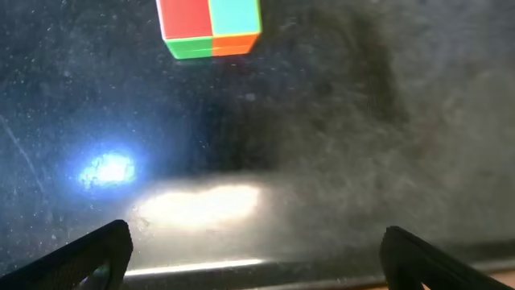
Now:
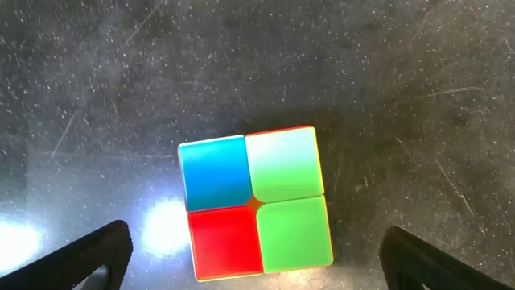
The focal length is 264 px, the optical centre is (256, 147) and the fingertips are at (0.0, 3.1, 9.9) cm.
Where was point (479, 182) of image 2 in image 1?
[363, 29]
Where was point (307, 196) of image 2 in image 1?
out of view
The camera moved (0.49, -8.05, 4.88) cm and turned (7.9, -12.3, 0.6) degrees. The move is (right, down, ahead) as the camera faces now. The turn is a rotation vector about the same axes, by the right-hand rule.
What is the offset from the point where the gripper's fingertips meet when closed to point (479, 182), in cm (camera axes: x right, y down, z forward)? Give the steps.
In image 1: (363, 29)
Lens distortion: small
With the camera's turn undone = (363, 29) rotated by (-7.9, 12.3, -0.6) degrees = (427, 58)
Disparity in y = 58 - 182 = -124 px
Pixels from centre = 58 - 147 = -89 px
Depth = (focal length · move down - pixels from centre · move ahead) / disparity = (264 · (-8.05) - (-89) · 4.88) / (-124) = (-2125.2 - (-434.32)) / (-124) = -1690.88 / (-124) = 13.6 cm
Right of the camera = (x - centre x) · depth / focal length = (479 - 256) · 13.6 / 264 = 11.5 cm
Down from the camera = (y - centre y) · depth / focal length = (182 - 147) · 13.6 / 264 = 1.8 cm
From the fingertips = (right, down, depth) - fingertips = (11.5, 1.8, 13.6) - (0.0, 3.1, 9.9) = (11.5, -1.3, 3.7) cm
Would the fingertips close on that exact spot? no
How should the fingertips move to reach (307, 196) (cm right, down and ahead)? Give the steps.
In image 1: out of view, so can't triangulate
Estimated depth ≈ 9.0 cm
Right of the camera = (x - centre x) · depth / focal length = (307 - 256) · 9.0 / 264 = 1.7 cm
Down from the camera = (y - centre y) · depth / focal length = (196 - 147) · 9.0 / 264 = 1.7 cm
From the fingertips = (right, down, depth) - fingertips = (1.7, 1.7, 9.0) - (0.0, 3.1, 9.9) = (1.7, -1.4, -0.9) cm
Would the fingertips close on that exact spot? maybe
